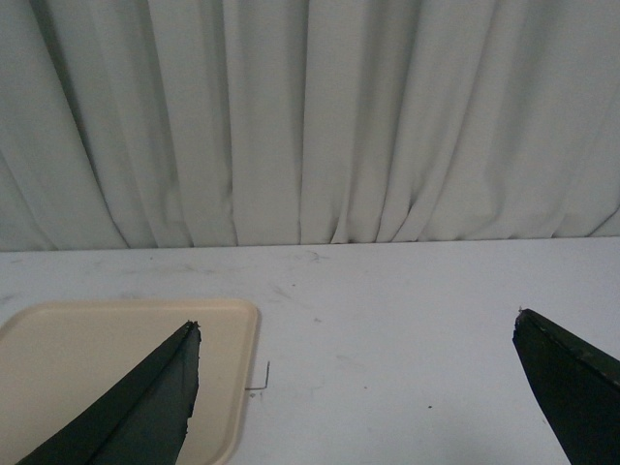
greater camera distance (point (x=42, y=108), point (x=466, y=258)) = point (x=466, y=258)
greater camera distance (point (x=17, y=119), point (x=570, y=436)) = point (x=17, y=119)
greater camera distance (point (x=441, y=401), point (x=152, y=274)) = point (x=152, y=274)
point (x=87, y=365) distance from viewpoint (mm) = 423
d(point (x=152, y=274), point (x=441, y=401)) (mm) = 429
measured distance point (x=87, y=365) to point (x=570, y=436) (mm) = 466
